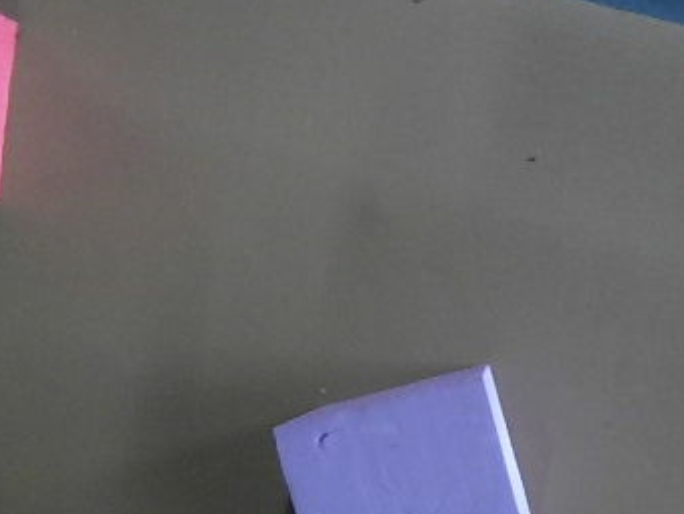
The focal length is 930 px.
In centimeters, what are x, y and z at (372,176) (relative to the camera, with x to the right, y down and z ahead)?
(1.0, -2.7, 31.9)

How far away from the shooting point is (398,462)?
0.25 m

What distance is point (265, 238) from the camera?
1.067ft

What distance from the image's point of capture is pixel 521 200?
0.31 m

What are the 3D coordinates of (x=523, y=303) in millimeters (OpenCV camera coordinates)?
(61, 15, 307)

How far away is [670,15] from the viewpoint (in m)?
0.30

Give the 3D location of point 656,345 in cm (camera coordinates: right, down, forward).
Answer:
(10.4, 2.9, 29.8)

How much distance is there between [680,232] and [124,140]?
19.2cm

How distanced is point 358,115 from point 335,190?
0.03 metres

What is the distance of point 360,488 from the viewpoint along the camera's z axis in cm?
25.3

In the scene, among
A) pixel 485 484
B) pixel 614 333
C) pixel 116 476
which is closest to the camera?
pixel 485 484

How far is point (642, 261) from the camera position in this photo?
301mm

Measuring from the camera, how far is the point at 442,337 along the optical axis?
0.31 m

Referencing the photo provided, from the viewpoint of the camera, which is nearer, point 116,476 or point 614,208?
point 614,208

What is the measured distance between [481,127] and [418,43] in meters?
0.04

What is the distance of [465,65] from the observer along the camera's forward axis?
0.32 metres

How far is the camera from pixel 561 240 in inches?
12.05

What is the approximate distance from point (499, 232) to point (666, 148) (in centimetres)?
6.2

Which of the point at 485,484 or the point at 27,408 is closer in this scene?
the point at 485,484

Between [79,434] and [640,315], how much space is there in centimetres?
19.7

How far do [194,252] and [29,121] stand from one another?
0.244 ft

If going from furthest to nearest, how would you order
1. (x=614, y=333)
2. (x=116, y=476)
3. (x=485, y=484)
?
(x=116, y=476)
(x=614, y=333)
(x=485, y=484)

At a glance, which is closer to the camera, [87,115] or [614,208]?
[614,208]
